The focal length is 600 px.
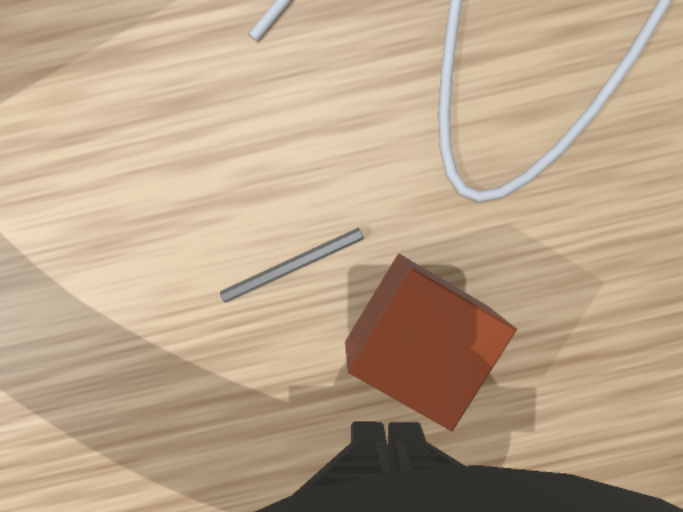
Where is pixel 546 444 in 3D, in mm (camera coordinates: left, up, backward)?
(-113, -104, -332)

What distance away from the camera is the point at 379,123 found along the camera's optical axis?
310mm

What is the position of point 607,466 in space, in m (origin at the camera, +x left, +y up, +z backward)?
(-0.147, -0.116, -0.334)

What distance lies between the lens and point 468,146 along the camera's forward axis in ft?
1.02

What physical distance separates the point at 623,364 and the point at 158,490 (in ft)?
0.86

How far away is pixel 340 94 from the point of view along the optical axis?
307 millimetres

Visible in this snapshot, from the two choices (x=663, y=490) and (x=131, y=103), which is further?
(x=663, y=490)

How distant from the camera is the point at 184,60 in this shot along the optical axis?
304mm

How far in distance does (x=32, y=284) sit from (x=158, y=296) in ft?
0.21

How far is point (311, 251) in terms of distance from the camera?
12.29 inches

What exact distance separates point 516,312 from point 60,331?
24.3 centimetres

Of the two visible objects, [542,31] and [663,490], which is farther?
[663,490]

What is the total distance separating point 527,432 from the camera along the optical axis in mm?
331

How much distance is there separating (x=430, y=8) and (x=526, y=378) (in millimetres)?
200

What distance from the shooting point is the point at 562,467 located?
1.095 ft

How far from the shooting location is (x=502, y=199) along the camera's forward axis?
31.5cm
